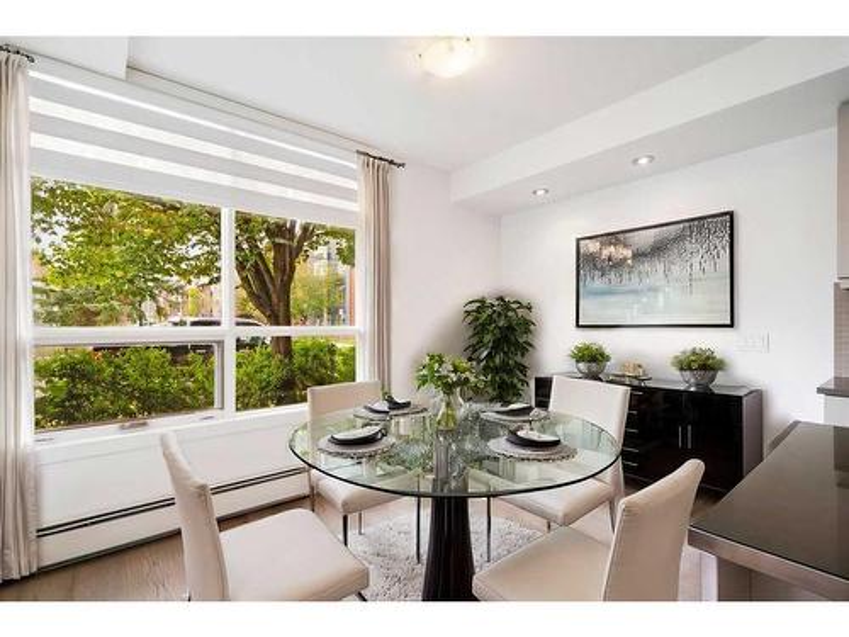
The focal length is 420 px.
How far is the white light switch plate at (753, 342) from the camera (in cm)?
289.1
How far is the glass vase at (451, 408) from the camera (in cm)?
199.2
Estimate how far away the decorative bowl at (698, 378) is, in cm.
292.0
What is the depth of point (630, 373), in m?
3.332
